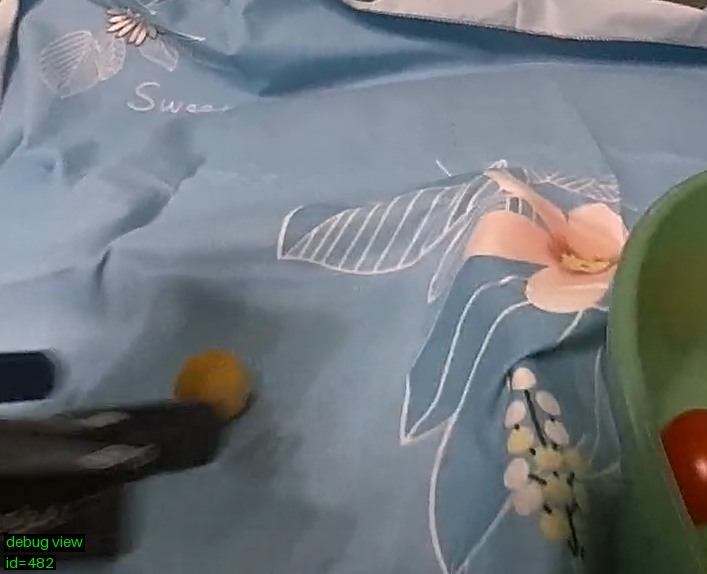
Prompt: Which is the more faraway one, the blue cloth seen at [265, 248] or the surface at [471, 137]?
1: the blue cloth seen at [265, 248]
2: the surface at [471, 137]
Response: 2: the surface at [471, 137]

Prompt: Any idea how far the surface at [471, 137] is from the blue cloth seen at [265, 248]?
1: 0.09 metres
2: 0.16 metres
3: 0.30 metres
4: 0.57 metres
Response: 2: 0.16 metres

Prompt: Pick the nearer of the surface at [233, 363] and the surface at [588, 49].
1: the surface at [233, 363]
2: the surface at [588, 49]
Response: 1: the surface at [233, 363]

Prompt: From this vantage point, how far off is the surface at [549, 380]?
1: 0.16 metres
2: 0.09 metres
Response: 1: 0.16 metres

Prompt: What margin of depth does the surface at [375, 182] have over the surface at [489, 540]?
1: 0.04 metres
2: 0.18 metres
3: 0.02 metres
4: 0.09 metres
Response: 2: 0.18 metres

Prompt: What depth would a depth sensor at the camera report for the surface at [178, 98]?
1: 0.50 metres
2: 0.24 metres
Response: 1: 0.50 metres

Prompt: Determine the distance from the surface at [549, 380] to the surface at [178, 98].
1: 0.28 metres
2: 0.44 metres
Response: 2: 0.44 metres

